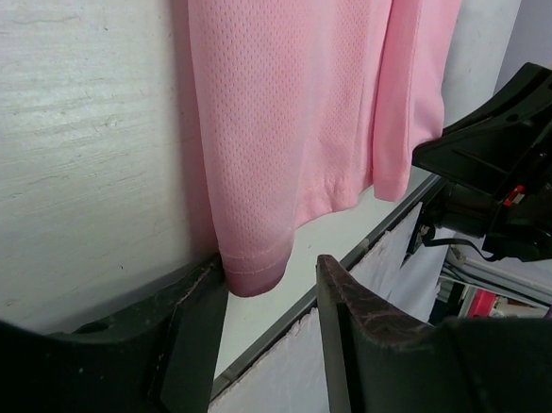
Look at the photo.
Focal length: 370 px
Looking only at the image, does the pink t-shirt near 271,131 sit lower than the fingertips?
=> no
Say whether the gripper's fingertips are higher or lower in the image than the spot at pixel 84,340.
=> higher
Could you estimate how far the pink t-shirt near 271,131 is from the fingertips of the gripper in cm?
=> 5.4
